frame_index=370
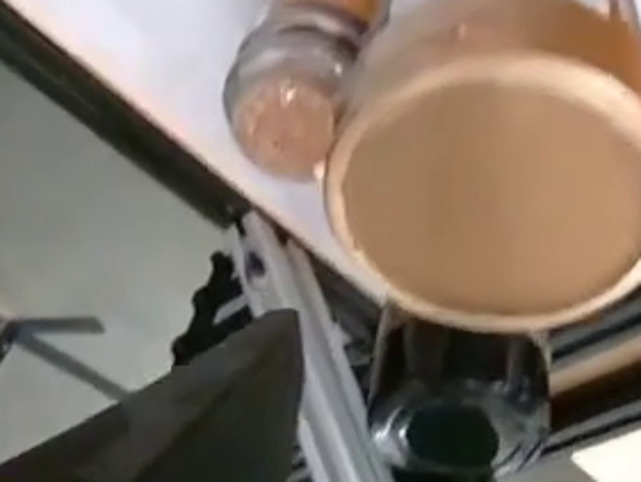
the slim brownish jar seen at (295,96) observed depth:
18.1 cm
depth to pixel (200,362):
9.1 cm
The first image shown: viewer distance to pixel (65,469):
6.7 cm
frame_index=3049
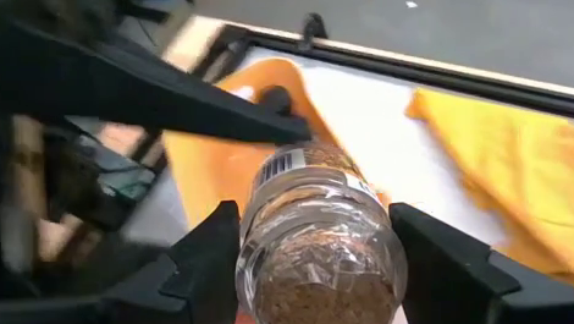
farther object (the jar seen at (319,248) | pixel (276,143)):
pixel (276,143)
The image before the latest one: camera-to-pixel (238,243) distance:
29.6 cm
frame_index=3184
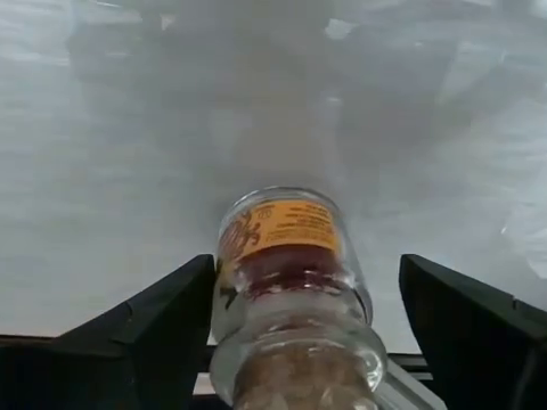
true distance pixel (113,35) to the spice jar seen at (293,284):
7.1 cm
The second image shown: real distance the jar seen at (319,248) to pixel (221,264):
1.9 cm
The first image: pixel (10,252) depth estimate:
156.5 cm
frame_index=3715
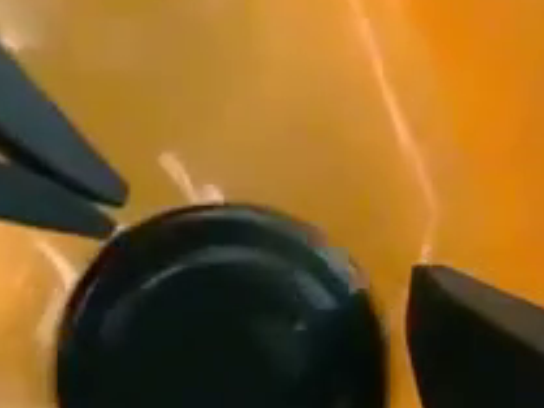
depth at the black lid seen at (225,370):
11.7 cm
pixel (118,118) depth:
22.4 cm
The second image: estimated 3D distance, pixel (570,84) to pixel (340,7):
105.1 cm
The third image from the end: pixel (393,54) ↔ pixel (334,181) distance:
53.9 cm
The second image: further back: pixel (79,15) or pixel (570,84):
pixel (570,84)
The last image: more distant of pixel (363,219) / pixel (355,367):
pixel (363,219)
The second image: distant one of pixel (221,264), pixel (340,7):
pixel (340,7)
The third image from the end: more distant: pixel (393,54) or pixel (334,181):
pixel (393,54)
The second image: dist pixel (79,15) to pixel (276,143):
6.8 cm
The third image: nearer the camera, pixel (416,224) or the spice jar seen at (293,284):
the spice jar seen at (293,284)
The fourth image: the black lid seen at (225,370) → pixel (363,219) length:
11.2 cm
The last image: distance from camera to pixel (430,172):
22.3 cm
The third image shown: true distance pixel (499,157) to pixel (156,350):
11.1 cm
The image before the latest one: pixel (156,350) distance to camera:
6.7 cm
